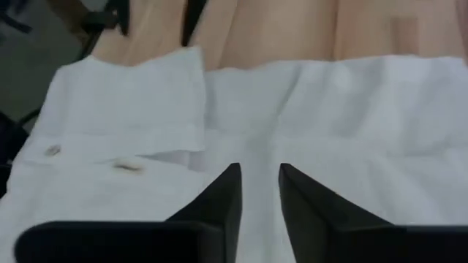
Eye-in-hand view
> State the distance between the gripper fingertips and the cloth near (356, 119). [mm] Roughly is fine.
181 mm
